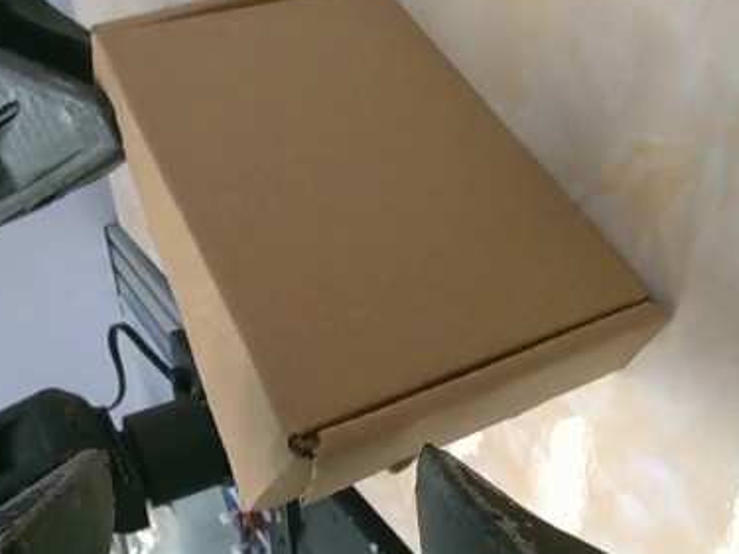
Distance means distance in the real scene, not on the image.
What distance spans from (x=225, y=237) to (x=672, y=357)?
0.099 metres

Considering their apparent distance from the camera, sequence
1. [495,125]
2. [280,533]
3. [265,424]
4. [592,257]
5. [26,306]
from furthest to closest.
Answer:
[26,306] > [280,533] > [495,125] > [592,257] > [265,424]

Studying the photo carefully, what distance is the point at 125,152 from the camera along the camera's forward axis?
0.216 m

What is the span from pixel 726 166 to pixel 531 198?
0.045 metres

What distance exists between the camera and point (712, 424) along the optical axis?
0.165 meters

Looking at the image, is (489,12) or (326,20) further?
(326,20)

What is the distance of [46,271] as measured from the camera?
70.4cm

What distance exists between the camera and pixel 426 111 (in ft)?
0.652

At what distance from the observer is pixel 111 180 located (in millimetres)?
639

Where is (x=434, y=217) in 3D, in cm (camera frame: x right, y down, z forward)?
(1.4, -1.3, 17.7)

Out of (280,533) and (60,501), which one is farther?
(280,533)

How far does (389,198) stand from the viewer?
0.587ft

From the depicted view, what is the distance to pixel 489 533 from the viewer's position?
101 mm

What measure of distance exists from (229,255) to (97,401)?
0.678 m

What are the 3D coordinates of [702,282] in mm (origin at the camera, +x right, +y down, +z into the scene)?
(65, 2, 160)

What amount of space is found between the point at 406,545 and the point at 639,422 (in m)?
0.159

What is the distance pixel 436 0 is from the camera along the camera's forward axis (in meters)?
0.211

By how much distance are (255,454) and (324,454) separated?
0.019m

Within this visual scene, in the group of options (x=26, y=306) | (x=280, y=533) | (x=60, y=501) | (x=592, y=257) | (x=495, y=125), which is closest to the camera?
(x=60, y=501)

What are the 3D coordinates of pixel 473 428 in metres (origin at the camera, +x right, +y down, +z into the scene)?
(0.023, 0.033, 0.169)

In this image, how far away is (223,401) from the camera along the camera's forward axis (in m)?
0.163

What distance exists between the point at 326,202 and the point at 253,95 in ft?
0.125

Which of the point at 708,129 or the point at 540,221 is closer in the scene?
the point at 708,129
